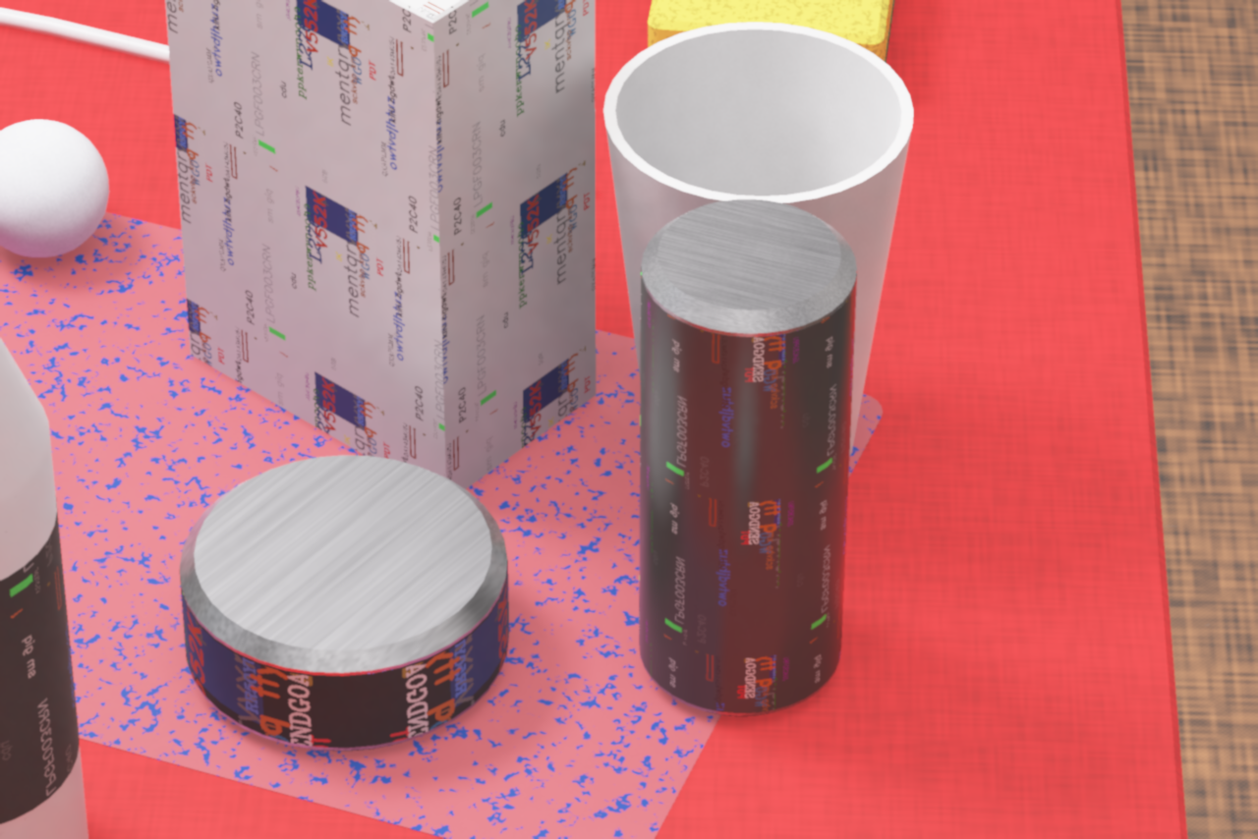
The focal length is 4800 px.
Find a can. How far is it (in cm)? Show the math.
Position in the image: (744, 455)
Edge pixels: (640, 456), (848, 458)
Size in pixels = √((848 - 640)² + (458 - 456)²) = 208 px
Actual size ≈ 5.2 cm
Distance from the camera = focal length × actual size / size in pixels = 4800 × 5.2 / 208 = 120.0 cm
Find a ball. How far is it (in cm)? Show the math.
Position in the image: (49, 189)
Edge pixels: (54, 122), (54, 255)
Size in pixels = 255 - 122 = 133 px
Actual size ≈ 3.8 cm
Distance from the camera = focal length × actual size / size in pixels = 4800 × 3.8 / 133 = 137.1 cm
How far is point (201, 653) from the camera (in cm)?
123.2
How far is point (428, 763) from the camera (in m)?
1.230
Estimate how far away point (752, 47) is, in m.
1.291
